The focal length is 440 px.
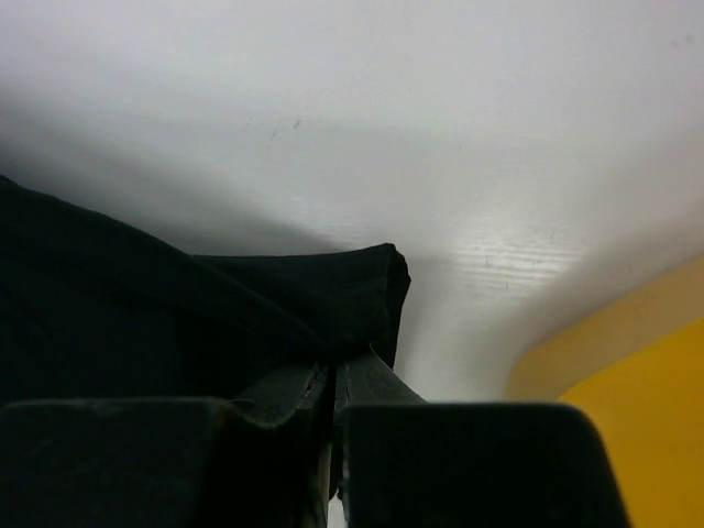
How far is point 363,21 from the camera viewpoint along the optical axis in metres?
0.289

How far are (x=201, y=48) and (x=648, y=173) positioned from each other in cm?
30.7

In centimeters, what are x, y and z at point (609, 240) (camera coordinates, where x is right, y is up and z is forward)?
(15.7, 1.6, 26.5)

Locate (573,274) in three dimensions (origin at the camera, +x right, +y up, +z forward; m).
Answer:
(0.136, -0.005, 0.268)

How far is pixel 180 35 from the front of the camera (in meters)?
0.309

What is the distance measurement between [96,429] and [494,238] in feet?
0.880

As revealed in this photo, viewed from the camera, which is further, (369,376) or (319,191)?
(319,191)

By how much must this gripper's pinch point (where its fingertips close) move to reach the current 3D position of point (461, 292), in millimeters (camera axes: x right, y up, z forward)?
(74, 3, 131)

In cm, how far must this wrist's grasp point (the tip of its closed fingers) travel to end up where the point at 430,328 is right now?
14.6

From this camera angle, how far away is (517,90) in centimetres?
27.3

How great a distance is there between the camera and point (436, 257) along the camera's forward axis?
0.282 metres

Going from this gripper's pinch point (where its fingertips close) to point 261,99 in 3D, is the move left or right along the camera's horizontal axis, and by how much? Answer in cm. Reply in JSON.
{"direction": "left", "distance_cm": 5.9}

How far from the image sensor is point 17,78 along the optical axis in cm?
33.1

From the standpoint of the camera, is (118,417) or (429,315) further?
(429,315)

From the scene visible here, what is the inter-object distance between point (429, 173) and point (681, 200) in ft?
0.495

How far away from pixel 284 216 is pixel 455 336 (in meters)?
0.140

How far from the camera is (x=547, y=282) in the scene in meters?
0.271

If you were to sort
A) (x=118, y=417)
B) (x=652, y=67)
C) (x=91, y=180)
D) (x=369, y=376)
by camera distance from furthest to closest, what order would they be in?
(x=91, y=180)
(x=652, y=67)
(x=369, y=376)
(x=118, y=417)

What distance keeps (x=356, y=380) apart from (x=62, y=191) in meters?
0.335

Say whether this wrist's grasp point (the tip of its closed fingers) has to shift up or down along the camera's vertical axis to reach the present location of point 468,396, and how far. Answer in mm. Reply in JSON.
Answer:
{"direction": "down", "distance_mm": 64}

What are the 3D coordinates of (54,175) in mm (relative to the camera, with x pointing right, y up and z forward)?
(-228, 70, 328)

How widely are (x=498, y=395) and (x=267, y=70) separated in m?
0.266

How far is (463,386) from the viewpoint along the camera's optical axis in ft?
0.919

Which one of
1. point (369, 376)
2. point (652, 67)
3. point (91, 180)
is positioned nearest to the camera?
point (369, 376)

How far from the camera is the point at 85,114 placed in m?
0.322

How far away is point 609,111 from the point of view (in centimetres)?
26.5

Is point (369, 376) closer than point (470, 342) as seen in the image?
Yes
